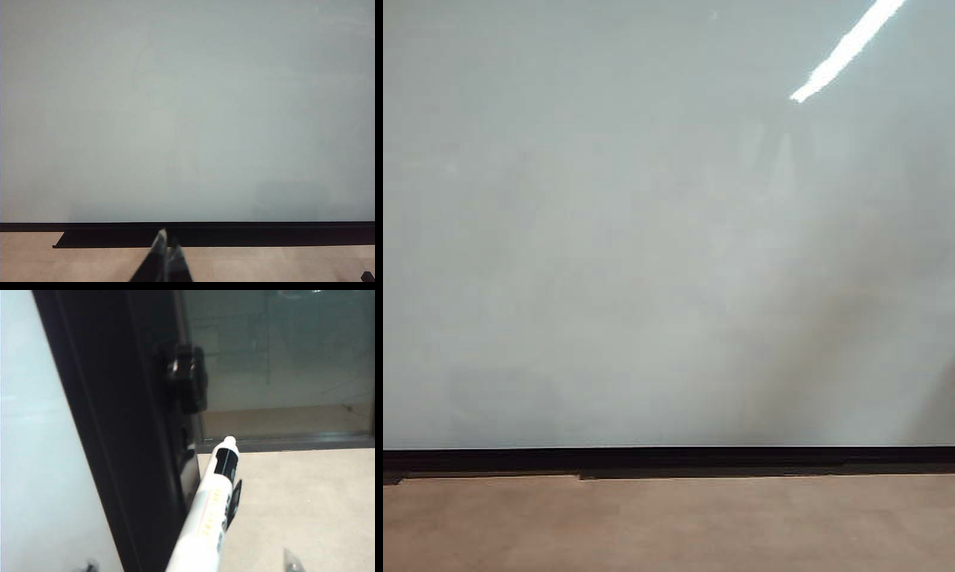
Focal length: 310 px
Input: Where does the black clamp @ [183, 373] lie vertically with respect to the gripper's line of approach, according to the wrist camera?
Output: 5 cm up.
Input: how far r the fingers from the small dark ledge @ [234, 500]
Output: 4 cm.
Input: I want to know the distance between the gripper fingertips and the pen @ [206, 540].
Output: 1 cm.
